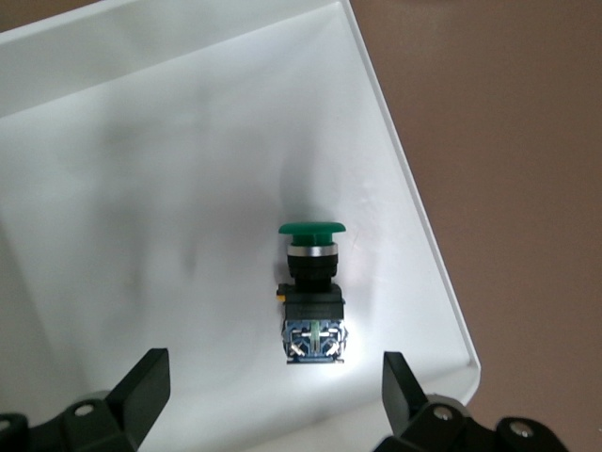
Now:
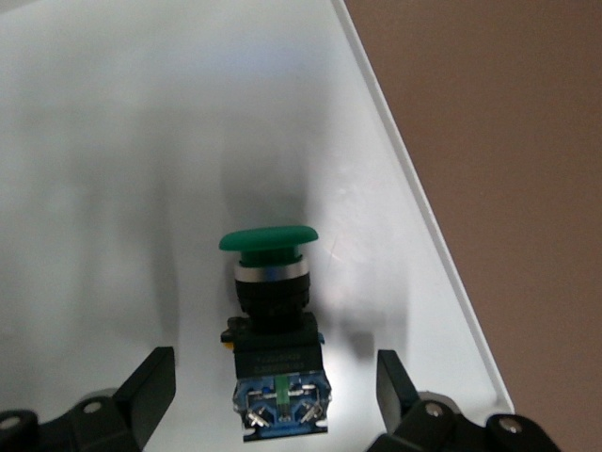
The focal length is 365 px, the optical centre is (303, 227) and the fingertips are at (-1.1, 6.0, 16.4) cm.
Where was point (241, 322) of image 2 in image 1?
[288, 286]
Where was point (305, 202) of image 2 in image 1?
[337, 206]
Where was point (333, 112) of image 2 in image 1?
[361, 144]
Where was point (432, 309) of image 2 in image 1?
[423, 290]
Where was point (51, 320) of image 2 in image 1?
[160, 279]
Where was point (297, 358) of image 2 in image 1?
[326, 310]
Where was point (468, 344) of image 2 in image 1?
[450, 318]
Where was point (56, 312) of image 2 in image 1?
[163, 271]
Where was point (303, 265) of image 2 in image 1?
[334, 248]
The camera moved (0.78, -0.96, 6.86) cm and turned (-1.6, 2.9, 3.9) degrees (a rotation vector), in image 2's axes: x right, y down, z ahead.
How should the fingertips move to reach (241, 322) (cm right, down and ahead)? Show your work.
In image 1: (288, 286)
Lens distortion: small
With the camera's turn undone = (288, 286) rotated by (1.6, -2.9, -3.9) degrees = (273, 277)
Parallax in y = 277 - 322 = -45 px
Pixels from centre = 277 - 227 = 50 px
Depth = (focal length · move down - pixels from centre · move ahead) / parallax = (365 · (-0.96) - 50 · 6.86) / (-45) = (-350.4 - 343) / (-45) = -693.4 / (-45) = 15.4 cm
Right of the camera = (x - centre x) · depth / focal length = (241 - 303) · 15.4 / 365 = -2.6 cm
Down from the camera = (y - centre y) · depth / focal length = (322 - 227) · 15.4 / 365 = 4.0 cm
Offset = (right, down, depth) - fingertips = (-2.6, 4.0, 15.4) - (-1.1, 6.0, 16.4) = (-1.5, -2.0, -1.0) cm
Between the fingers? no
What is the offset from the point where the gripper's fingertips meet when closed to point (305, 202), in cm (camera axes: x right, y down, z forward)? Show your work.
In image 1: (337, 206)
Lens distortion: small
With the camera's turn undone = (337, 206) rotated by (1.6, -2.9, -3.9) degrees = (317, 194)
Parallax in x = 317 - 305 = 12 px
Pixels from centre = 317 - 303 = 14 px
Depth = (focal length · move right - pixels from centre · move ahead) / parallax = (365 · 0.78 - 14 · 6.86) / 12 = (284.7 - 96.04) / 12 = 188.66 / 12 = 15.7 cm
Right of the camera = (x - centre x) · depth / focal length = (305 - 303) · 15.7 / 365 = 0.1 cm
Down from the camera = (y - centre y) · depth / focal length = (202 - 227) · 15.7 / 365 = -1.1 cm
Offset = (right, down, depth) - fingertips = (0.1, -1.1, 15.7) - (-1.1, 6.0, 16.4) = (1.2, -7.1, -0.7) cm
Between the fingers? no
